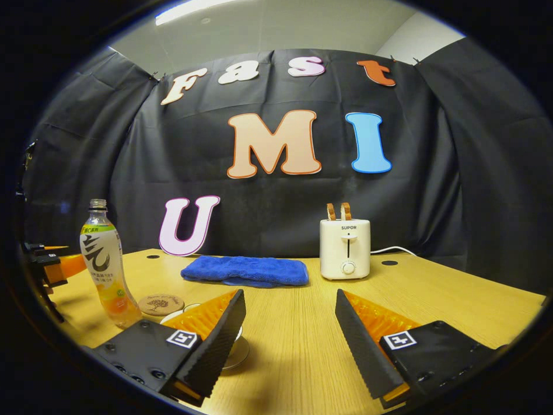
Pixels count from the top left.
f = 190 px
At what distance from the camera does the point at (226, 128) appear? Don't use digits. Seventy-nine centimetres.
Need depth of the point at (304, 252) from the camera. Don't use digits. Seventy-four centimetres.
Any coaster in view? Reply YES or NO. YES.
